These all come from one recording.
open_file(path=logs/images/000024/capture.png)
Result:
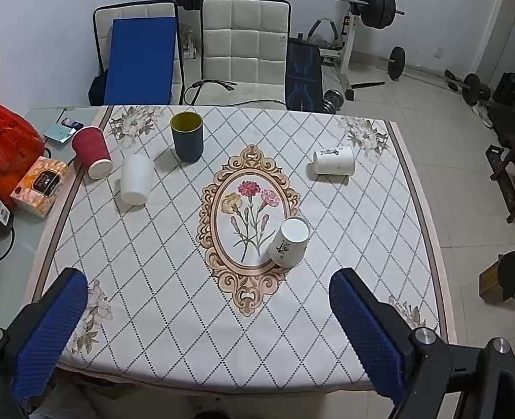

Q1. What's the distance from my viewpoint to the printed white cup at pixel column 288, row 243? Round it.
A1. 55 cm

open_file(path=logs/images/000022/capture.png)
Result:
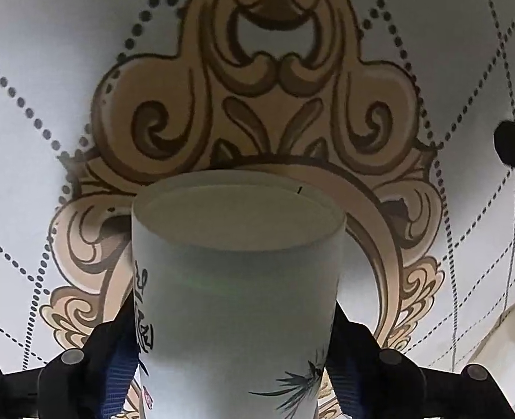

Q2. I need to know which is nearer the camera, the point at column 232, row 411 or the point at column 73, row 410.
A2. the point at column 73, row 410

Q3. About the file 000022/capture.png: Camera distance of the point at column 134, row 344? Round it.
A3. 9 cm

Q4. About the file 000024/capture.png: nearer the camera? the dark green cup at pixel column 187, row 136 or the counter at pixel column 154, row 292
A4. the counter

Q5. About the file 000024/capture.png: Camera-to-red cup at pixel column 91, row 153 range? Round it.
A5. 64 cm

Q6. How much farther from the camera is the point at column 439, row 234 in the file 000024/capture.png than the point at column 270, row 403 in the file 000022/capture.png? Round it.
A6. 148 cm

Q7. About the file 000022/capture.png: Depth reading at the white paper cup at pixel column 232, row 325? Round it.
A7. 7 cm

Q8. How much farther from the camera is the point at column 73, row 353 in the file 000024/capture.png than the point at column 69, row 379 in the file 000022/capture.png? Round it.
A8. 39 cm

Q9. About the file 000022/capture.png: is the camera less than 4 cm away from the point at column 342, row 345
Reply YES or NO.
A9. NO

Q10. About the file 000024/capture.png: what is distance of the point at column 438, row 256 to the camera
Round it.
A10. 64 cm

